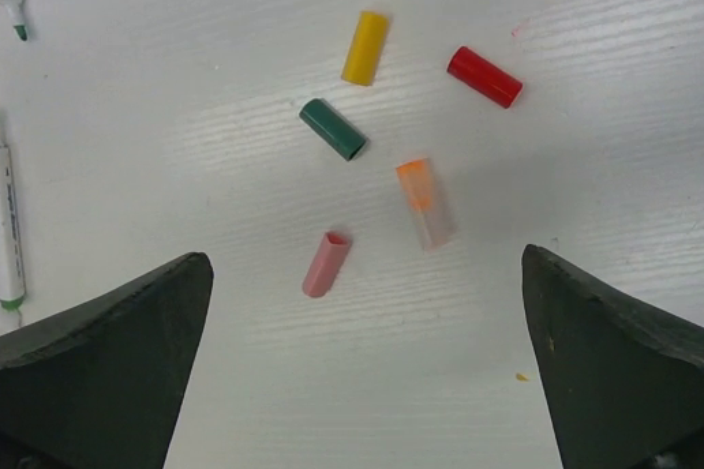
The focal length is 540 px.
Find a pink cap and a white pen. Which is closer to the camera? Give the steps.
Pink cap: at (333, 250), depth: about 24.6 cm
White pen: at (3, 202), depth: about 28.8 cm
Compare the depths: 24.6 < 28.8
Answer: pink cap
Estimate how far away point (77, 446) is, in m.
0.085
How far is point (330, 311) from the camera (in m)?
0.260
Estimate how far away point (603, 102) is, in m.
0.214
